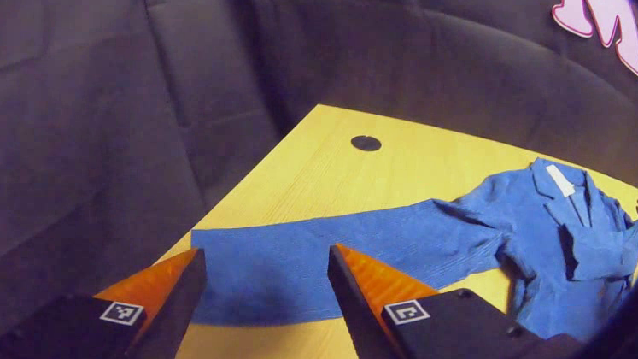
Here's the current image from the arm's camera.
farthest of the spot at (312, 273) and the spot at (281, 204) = the spot at (281, 204)
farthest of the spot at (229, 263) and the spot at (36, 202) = the spot at (36, 202)
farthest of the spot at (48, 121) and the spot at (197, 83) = the spot at (197, 83)
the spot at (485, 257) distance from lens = 28 centimeters
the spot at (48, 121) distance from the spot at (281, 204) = 47 centimeters
